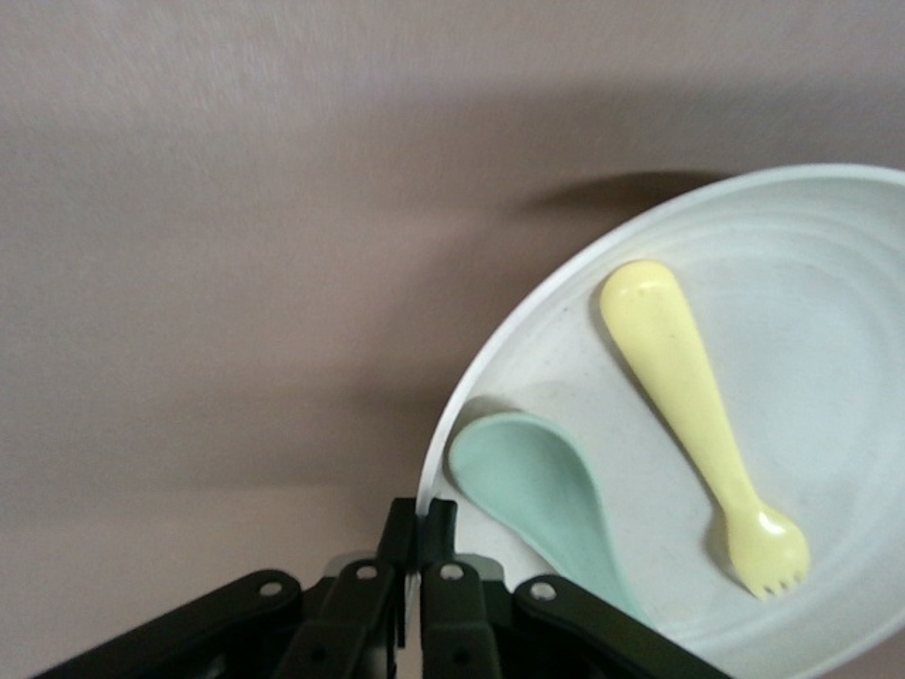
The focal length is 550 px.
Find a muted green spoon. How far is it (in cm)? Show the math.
Location: (545, 495)
Opposite edges: (533, 550), (591, 477)
Span in the image = √((591 - 533)² + (550 - 477)²) = 93 px
Real span ≈ 3.2 cm
Depth = focal length × real span / span in the image = 550 × 3.2 / 93 = 18.9 cm
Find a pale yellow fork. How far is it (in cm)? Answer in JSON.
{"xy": [693, 409], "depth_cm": 18.0}
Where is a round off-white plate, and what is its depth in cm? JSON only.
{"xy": [833, 285], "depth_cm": 16.9}
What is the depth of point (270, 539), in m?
0.21
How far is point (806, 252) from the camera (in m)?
0.16
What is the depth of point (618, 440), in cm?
19.1
